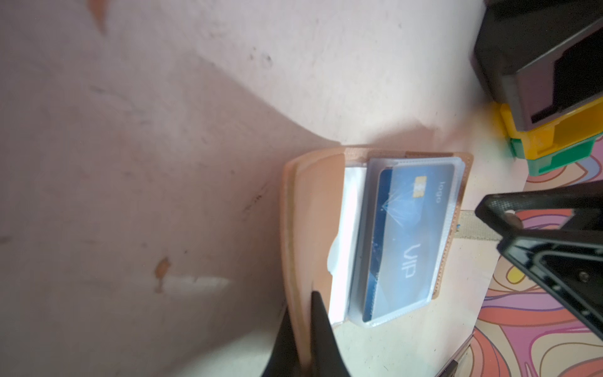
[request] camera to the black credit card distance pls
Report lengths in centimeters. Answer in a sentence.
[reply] I don't see any black credit card in this image.
[request] Tell me: point (353, 150) or point (417, 259), which is nearer the camera? Tell me briefly.
[reply] point (353, 150)
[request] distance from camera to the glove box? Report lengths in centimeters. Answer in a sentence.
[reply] There isn't a glove box in this view.
[request] Point to the blue credit card, then give the depth in centimeters.
[reply] (410, 235), 13.0 cm
